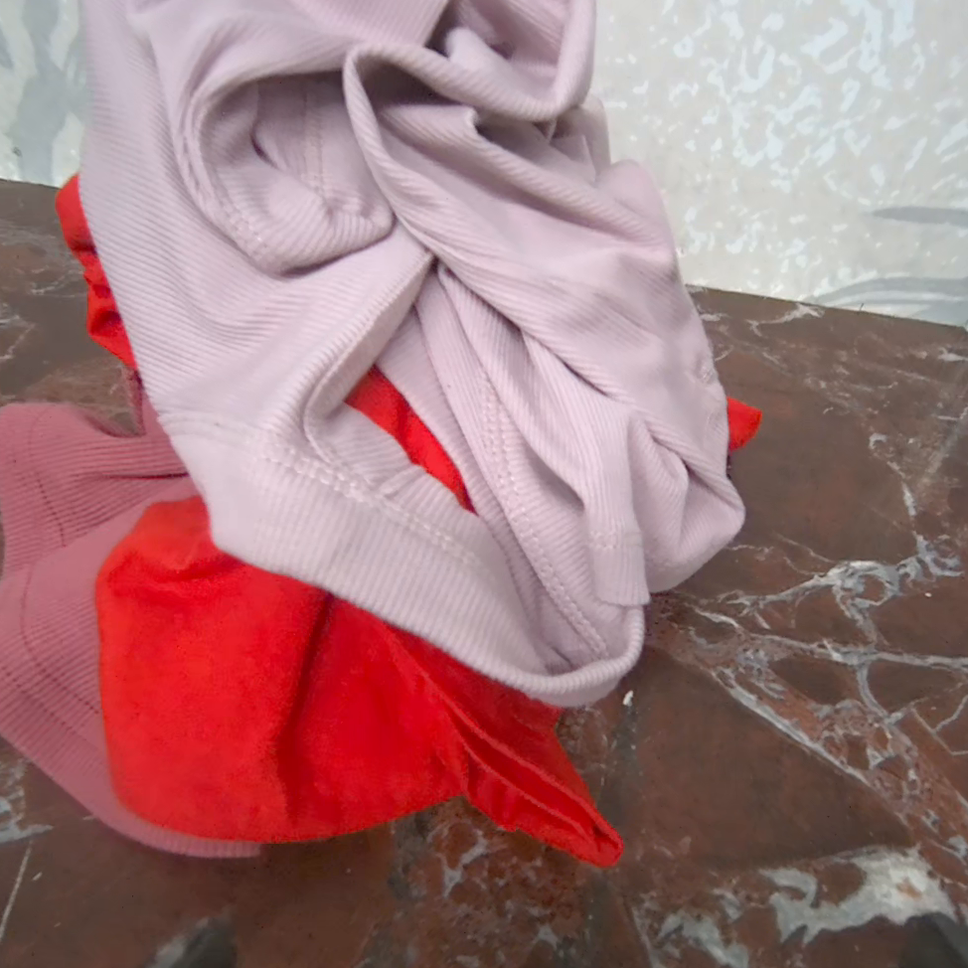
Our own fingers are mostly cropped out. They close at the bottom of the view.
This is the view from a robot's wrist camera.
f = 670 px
Prompt: left or right for the pale lilac-pink cloth located at (x=377, y=302)
Options: left | right
Response: left

Prompt: What advance is still needed to bring the fingertips level with the pale lilac-pink cloth located at (x=377, y=302)?
Options: 11 cm | 6 cm
Response: 11 cm

